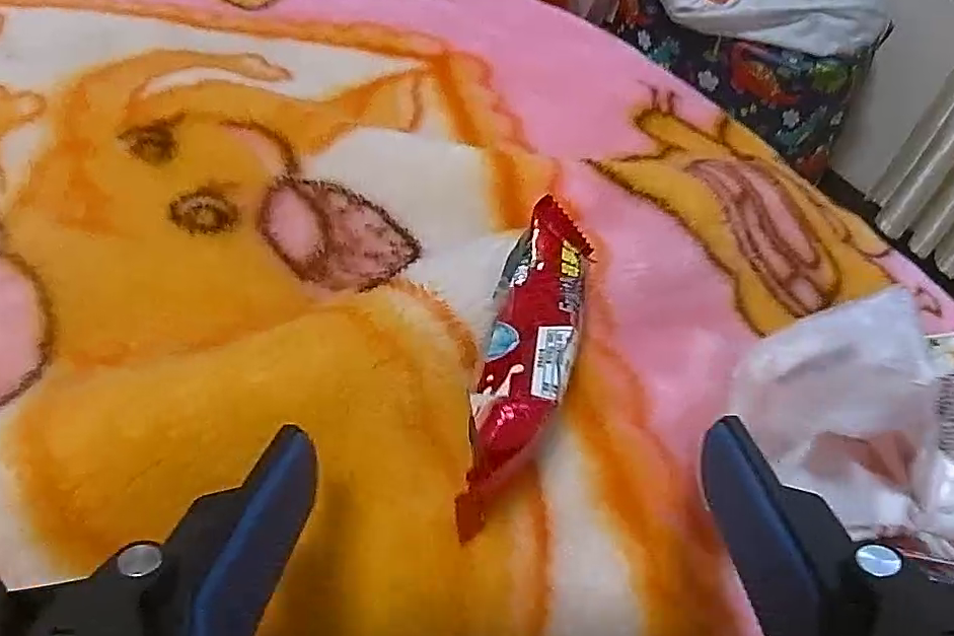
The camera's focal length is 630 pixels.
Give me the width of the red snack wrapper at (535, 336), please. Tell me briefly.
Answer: 2.3 cm, roughly.
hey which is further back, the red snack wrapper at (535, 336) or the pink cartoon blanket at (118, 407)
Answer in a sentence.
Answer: It's the red snack wrapper.
